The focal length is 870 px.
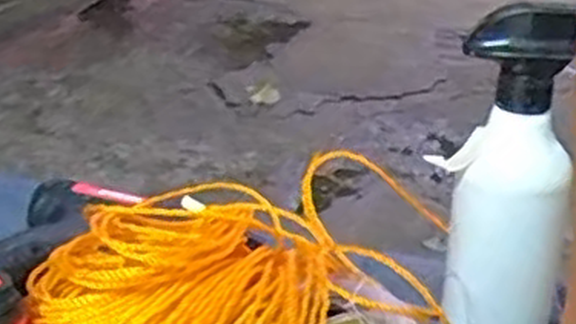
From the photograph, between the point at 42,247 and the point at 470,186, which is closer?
the point at 470,186

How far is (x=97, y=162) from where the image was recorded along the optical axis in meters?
2.77

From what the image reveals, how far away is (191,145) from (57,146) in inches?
17.13

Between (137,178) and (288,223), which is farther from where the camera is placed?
(137,178)

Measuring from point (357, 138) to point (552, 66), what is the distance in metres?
2.39

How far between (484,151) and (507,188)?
2.5 centimetres

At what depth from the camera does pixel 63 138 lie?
286.1 centimetres

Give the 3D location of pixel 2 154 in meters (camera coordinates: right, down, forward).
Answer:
(-0.877, -0.023, 2.684)

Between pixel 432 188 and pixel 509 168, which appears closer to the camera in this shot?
pixel 509 168

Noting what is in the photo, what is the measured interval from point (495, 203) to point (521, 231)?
25 millimetres

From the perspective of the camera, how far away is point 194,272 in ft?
1.71

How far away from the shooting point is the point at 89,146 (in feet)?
9.32

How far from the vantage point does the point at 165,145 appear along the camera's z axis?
278.8 centimetres

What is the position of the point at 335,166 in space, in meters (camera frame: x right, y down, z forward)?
(0.146, 0.015, 2.677)

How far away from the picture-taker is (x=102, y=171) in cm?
267.7

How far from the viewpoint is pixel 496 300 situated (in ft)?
1.71

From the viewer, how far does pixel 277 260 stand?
535mm

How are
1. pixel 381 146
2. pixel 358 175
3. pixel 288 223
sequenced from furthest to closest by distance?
pixel 381 146 → pixel 358 175 → pixel 288 223

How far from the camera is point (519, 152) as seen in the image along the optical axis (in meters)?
0.50

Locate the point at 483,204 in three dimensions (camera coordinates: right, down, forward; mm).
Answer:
(113, 25, 505)

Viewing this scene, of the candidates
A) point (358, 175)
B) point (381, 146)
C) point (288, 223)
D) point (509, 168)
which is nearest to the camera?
point (509, 168)

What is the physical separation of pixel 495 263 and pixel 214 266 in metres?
0.17

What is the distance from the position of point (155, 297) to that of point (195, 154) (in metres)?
2.25
